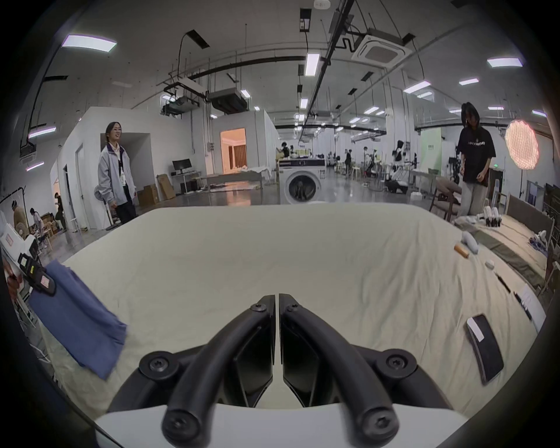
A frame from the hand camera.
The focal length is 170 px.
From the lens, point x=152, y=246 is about 530 millimeters away.
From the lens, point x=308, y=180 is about 2095 millimeters away.
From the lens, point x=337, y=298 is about 306 millimeters away.
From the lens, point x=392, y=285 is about 309 millimeters away.
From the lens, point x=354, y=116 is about 6637 millimeters away.
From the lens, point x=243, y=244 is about 537 millimeters away.
